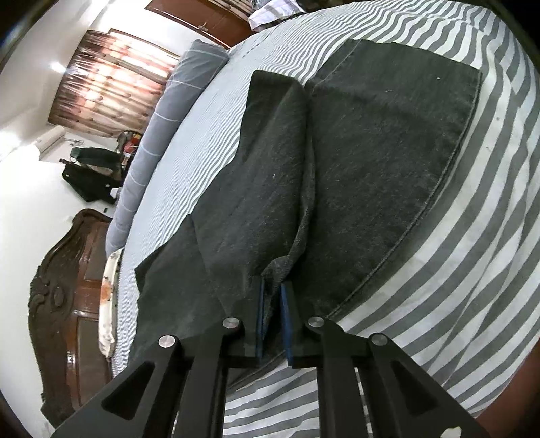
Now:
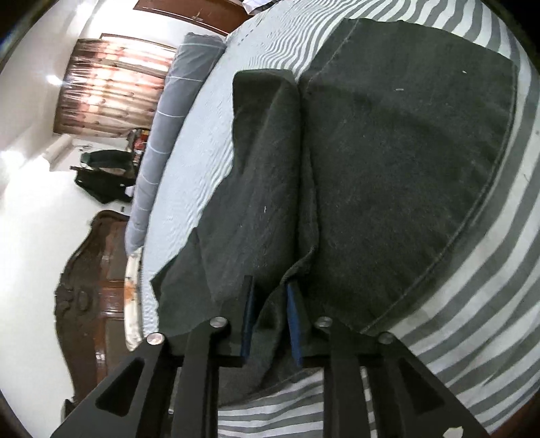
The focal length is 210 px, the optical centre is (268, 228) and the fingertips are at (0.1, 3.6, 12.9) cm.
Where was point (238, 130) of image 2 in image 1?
[247, 122]
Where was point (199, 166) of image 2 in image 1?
[196, 163]
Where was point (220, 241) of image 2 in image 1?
[219, 219]
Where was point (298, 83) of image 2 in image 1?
[304, 87]
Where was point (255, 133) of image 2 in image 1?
[263, 125]
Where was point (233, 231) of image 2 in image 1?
[235, 206]
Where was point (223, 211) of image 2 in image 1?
[222, 194]
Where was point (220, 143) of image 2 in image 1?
[222, 139]
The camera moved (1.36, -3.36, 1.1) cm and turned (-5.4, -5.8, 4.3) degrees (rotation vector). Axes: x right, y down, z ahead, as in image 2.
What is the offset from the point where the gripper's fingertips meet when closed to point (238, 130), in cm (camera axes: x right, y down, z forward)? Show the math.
Same point in image 1: (247, 122)
Lens distortion: too large to triangulate
Estimated depth ≈ 16.7 cm
Right of the camera ≈ -2.6 cm
Down from the camera ≈ -8.5 cm
Offset = (right, down, depth) − fingertips = (-2.6, -8.5, 16.7) − (0.1, 3.6, 12.9) = (-2.7, -12.1, 3.8) cm
If I closed now, would that point be between the fingertips? no
